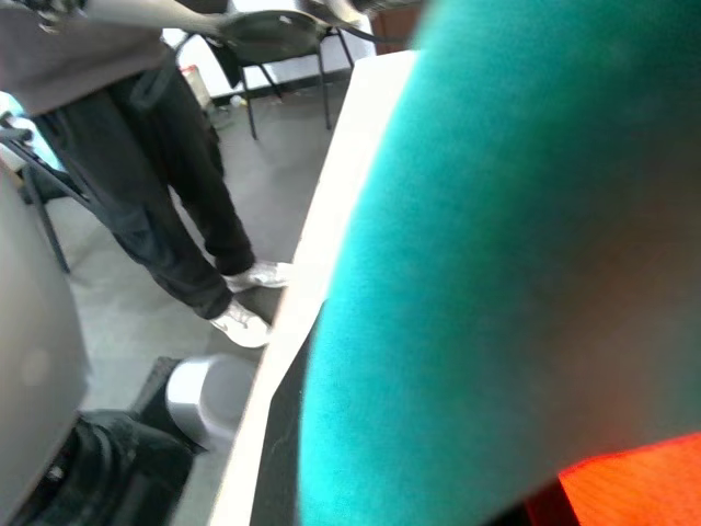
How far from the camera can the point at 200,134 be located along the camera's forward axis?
0.928m

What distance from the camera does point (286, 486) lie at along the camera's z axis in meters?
0.062

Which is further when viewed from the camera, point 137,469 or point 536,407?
point 137,469

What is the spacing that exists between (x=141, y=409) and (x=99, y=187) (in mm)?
631

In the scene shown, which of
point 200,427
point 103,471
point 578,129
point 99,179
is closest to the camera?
point 578,129

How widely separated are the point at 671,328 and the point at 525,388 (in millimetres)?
23

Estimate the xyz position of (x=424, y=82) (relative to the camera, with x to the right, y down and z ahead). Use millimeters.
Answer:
(10, -22, 53)

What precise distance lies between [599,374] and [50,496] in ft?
0.962

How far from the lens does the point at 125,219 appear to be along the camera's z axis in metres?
0.877

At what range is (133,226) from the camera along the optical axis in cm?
88.5

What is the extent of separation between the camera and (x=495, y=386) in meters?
0.061

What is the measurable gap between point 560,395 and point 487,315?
1.8 cm

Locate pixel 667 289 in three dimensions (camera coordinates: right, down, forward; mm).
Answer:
(46, 4, 61)

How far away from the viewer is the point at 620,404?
2.74 inches

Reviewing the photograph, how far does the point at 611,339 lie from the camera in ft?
0.212

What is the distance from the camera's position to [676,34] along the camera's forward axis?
0.155 ft

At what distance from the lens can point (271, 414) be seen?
0.072m

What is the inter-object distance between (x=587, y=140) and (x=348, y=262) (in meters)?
0.034

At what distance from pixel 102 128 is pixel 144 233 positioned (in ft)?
0.709

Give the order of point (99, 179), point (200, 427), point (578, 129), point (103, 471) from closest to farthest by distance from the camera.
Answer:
point (578, 129), point (103, 471), point (200, 427), point (99, 179)

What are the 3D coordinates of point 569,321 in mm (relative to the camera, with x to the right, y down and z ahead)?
(33, 9, 64)

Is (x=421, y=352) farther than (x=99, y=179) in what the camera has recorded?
No
